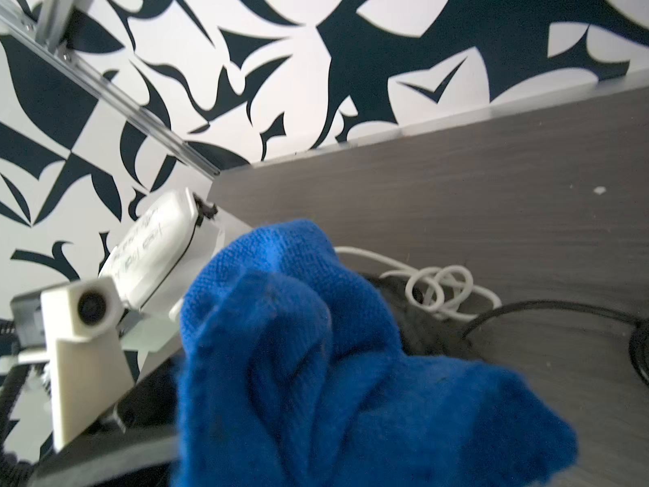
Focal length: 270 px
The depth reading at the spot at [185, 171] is 71.1 cm.
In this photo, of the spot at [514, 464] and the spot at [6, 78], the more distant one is the spot at [6, 78].
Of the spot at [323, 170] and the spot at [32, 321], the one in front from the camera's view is the spot at [32, 321].
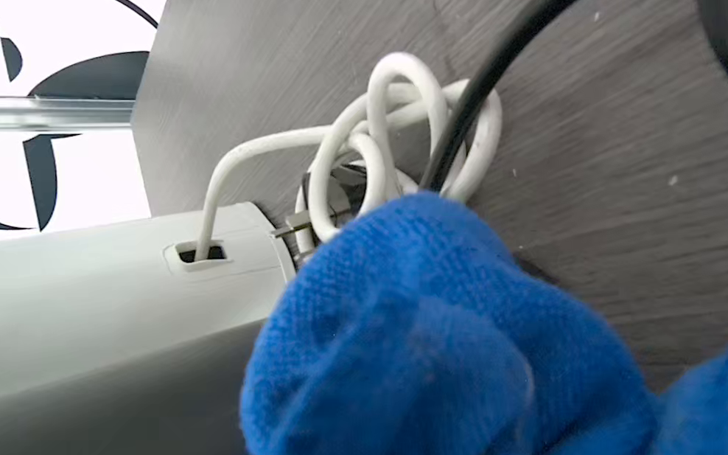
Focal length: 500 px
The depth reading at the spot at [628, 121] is 11.9 cm.
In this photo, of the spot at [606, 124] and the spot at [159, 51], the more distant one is the spot at [159, 51].
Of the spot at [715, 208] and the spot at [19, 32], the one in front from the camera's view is the spot at [715, 208].
